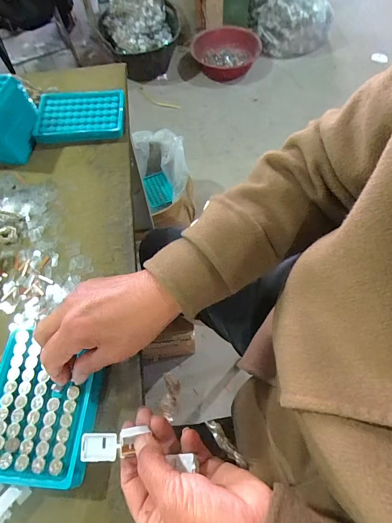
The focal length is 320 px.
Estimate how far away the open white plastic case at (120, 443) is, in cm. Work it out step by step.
Endpoints: (81, 442), (150, 432)
True size: about 5.6 cm
Apparent size = sqrt((150 - 81)^2 + (442 - 432)^2) = 70 px
Depth = focal length * true size / apparent size = 320 * 5.6 / 70 = 25.6 cm
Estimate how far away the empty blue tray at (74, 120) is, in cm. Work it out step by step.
Endpoints: (36, 120), (124, 116)
True size: about 13.9 cm
Apparent size = sqrt((124 - 36)^2 + (120 - 116)^2) = 88 px
Depth = focal length * true size / apparent size = 320 * 13.9 / 88 = 50.5 cm
